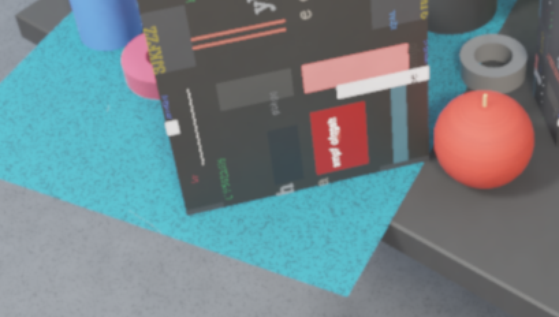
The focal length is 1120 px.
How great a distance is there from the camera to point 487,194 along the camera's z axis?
2.724 feet

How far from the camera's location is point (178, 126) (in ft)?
2.563

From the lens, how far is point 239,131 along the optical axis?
2.614 feet

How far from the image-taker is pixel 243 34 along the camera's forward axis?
0.738 metres

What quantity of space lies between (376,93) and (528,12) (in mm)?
245

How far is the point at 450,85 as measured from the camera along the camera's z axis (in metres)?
0.918

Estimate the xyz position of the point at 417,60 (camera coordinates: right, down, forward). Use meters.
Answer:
(0.097, -0.069, 0.785)

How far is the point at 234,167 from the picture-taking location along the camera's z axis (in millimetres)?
820

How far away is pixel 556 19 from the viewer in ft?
2.613

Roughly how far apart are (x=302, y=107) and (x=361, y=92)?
0.043 meters

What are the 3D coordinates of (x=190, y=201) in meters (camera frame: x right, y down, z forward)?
(-0.065, 0.032, 0.835)

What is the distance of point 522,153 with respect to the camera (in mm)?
798

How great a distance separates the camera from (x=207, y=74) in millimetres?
755

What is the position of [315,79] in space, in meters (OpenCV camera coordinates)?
(0.025, -0.054, 0.778)
